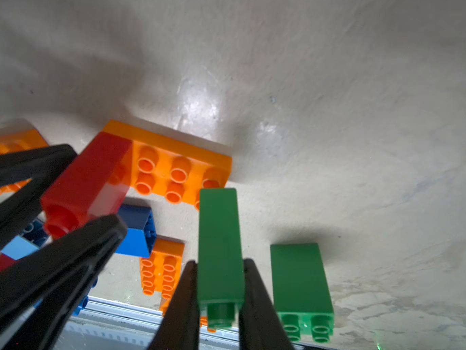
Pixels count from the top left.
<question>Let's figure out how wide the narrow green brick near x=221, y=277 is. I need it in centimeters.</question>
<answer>Probably around 1.5 centimetres.</answer>
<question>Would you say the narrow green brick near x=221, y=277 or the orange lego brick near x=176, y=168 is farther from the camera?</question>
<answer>I'd go with the orange lego brick.</answer>
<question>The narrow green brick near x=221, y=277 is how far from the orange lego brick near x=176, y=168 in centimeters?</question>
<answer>Best guess: 4.9 centimetres.</answer>
